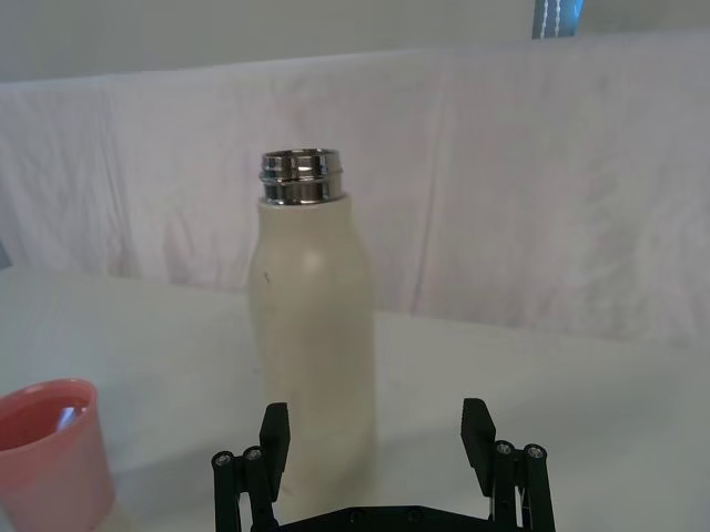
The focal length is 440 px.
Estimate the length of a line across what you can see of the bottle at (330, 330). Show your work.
Real size ≈ 6.1 cm
Edges: (256, 339), (372, 326)
Size in the image = sqrt((372 - 256)^2 + (339 - 326)^2) = 117 px
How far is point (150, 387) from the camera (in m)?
0.418
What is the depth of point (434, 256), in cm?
55.7
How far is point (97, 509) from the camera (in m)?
0.274
